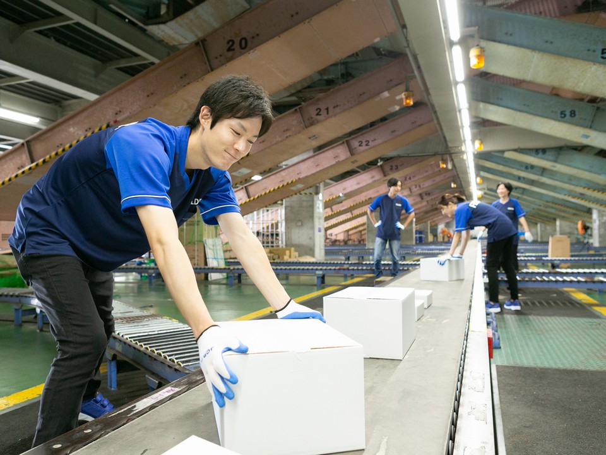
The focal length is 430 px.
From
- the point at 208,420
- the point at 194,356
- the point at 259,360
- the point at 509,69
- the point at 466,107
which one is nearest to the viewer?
the point at 259,360

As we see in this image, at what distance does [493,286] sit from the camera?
580 cm

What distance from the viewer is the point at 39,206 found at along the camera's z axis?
1.57 m

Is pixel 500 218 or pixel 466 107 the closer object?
pixel 500 218

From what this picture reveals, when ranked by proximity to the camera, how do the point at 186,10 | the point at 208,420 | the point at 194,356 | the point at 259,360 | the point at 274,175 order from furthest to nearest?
the point at 274,175 > the point at 186,10 > the point at 194,356 > the point at 208,420 > the point at 259,360

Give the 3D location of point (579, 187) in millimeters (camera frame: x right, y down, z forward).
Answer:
(9430, -1369, 14734)

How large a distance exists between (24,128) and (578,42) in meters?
10.2

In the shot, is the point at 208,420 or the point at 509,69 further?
the point at 509,69

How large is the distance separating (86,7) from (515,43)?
18.9 ft

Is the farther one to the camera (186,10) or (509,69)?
(509,69)

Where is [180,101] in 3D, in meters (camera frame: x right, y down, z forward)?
(-1.63, -1.67, 5.73)

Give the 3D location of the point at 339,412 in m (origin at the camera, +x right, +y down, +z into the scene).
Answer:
(0.11, 0.53, 1.25)

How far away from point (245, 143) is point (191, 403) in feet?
3.24

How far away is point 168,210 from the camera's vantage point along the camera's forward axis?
53.3 inches

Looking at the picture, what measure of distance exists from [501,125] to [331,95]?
6.70 metres

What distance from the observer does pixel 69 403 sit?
1523 mm

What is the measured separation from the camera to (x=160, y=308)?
6.71m

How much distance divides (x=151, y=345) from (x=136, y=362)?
16 cm

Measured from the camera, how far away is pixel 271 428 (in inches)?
48.1

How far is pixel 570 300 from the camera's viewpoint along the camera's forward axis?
693 cm

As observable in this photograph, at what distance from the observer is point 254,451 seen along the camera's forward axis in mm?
1221

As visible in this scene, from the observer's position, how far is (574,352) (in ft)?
13.0

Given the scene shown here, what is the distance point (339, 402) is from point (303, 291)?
7.47m
